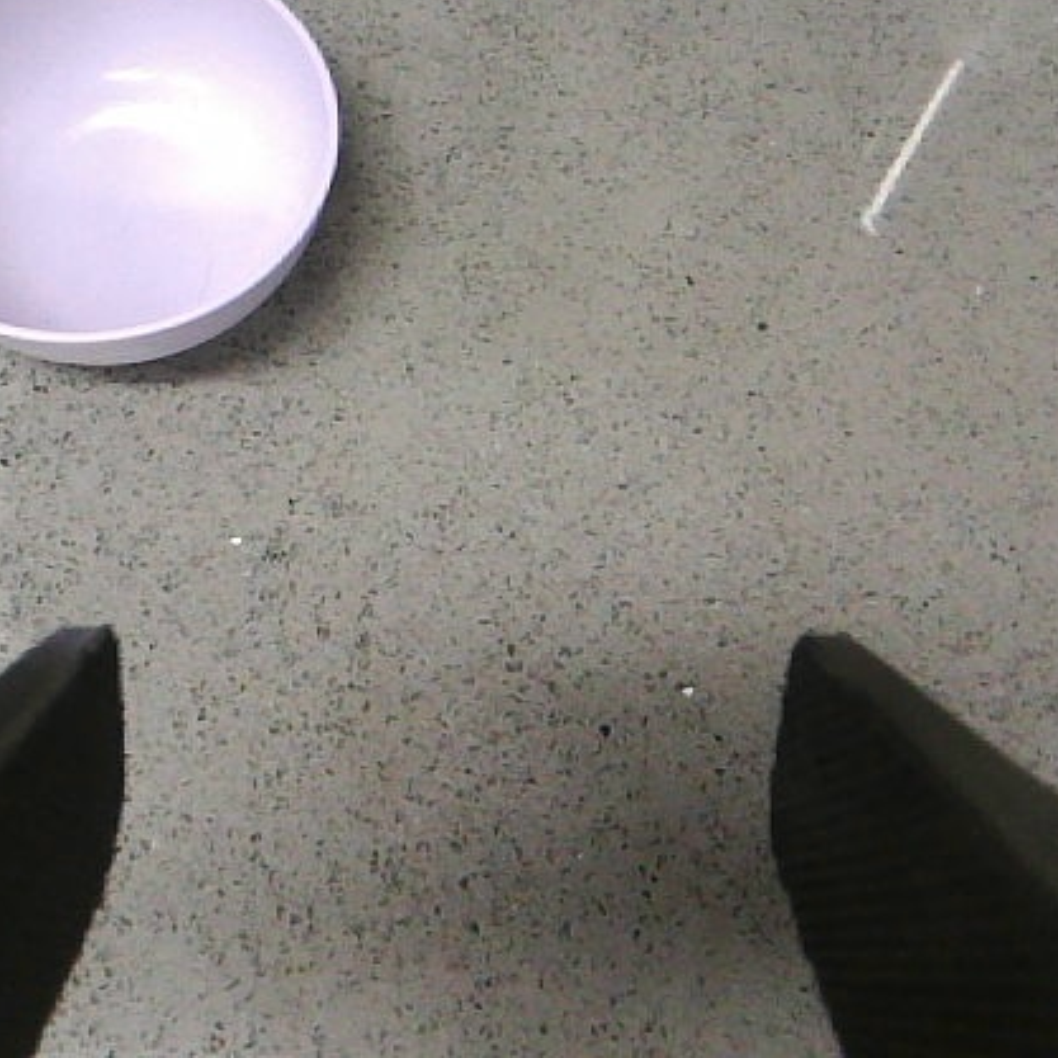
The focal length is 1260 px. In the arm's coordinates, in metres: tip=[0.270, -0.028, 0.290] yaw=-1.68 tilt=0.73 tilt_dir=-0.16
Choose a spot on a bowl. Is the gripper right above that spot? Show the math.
Bowl: pixel (87, 138)
Where the gripper would land: (399, 823)
Gap right in the image ≈ -0.104 m
Gap up in the image ≈ 0.203 m
Image right, in the arm's axes = (cos(yaw), sin(yaw)) = (cos(-1.68), sin(-1.68)) = (-0.109, -0.994)
Image up, in the arm's axes = (-sin(yaw), cos(yaw)) = (0.994, -0.109)
Move = gap right × image right + gap up × image up = -0.104 × (-0.109, -0.994) + 0.203 × (0.994, -0.109) = (0.213, 0.081) m
New position = tip + move = (0.270, -0.028) + (0.213, 0.081) = (0.483, 0.053) m
Distance to move = √(0.213² + 0.081²) = 0.228 m
Lined up (within 0.02 m)? 0.228 ≥ 0.02, so no
